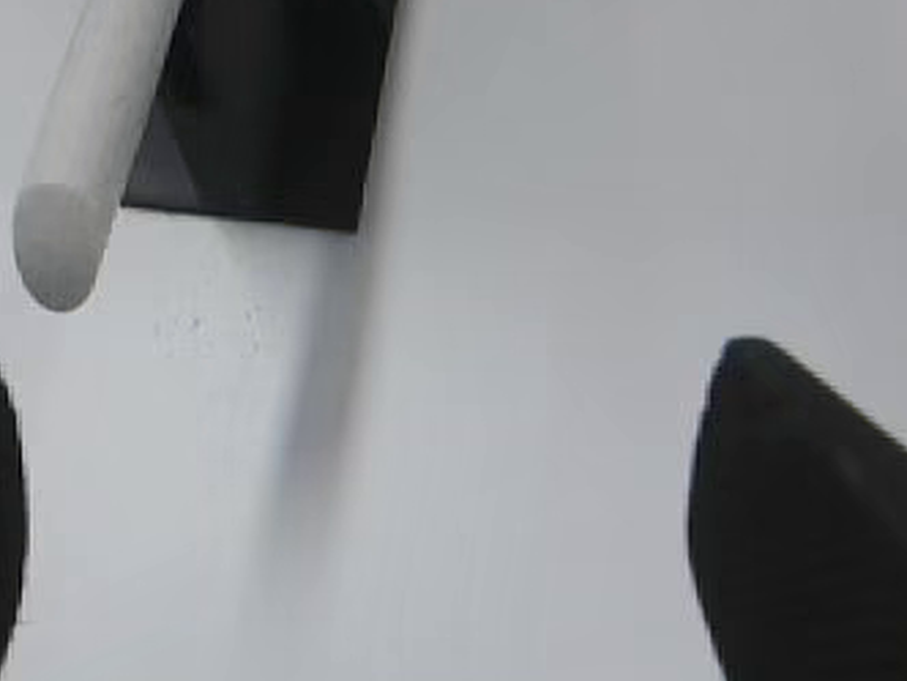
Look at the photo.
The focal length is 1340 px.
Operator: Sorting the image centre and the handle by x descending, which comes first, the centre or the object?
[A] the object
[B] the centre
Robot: [B] the centre
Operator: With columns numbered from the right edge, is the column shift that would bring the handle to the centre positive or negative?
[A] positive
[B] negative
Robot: [B] negative
